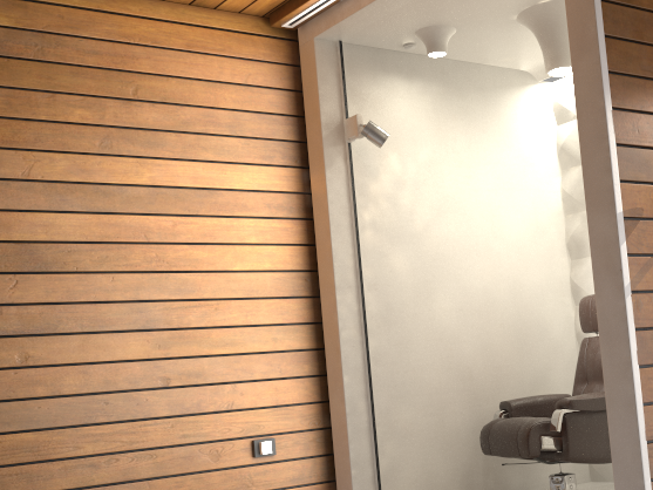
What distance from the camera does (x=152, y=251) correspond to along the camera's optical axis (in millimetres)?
4901

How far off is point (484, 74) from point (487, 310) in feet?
4.47

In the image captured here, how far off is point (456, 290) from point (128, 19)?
84.3 inches

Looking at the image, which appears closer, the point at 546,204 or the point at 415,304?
the point at 415,304

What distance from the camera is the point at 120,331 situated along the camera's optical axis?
188 inches

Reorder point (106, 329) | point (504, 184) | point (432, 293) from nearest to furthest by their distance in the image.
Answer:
point (106, 329) < point (432, 293) < point (504, 184)

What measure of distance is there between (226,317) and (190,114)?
987 millimetres

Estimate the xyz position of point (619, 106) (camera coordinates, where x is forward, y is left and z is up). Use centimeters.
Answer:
(373, -106, 51)

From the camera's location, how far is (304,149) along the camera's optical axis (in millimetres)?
5438

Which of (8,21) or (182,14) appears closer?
(8,21)

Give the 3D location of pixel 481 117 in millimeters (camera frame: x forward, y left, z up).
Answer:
(5891, -878, 721)

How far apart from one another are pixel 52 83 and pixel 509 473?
305 cm

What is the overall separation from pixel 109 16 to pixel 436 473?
108 inches

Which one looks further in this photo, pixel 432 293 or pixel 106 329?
pixel 432 293

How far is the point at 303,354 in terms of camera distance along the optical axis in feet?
17.2

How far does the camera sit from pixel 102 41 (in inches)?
195

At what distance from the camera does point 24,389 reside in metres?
4.49

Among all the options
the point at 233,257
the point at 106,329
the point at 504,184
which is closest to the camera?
the point at 106,329

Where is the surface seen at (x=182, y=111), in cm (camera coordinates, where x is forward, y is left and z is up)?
(510, 68, 63)

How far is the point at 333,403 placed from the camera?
5.19 m

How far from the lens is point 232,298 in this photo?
5095mm

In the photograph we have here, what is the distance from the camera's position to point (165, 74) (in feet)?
16.7

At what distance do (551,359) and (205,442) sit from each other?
2.13 m
